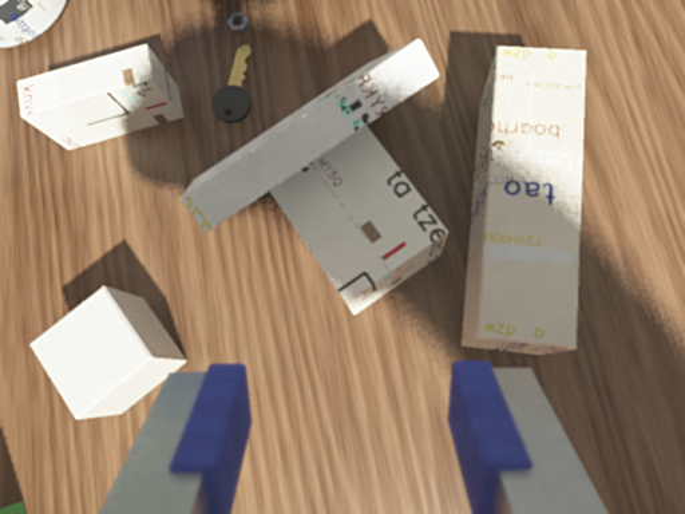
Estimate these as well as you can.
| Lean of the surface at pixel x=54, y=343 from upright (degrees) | 90° |
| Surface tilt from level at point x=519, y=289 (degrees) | 0° |
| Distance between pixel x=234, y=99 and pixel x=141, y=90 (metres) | 0.045 metres |
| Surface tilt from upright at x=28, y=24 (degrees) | 0° |
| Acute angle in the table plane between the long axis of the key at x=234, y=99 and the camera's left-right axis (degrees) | 79° |
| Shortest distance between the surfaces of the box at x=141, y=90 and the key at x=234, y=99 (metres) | 0.015 metres |
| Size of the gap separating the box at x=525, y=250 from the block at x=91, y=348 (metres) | 0.123 metres |
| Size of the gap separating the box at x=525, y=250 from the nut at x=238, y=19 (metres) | 0.125 metres |
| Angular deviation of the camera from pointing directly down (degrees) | 14° |
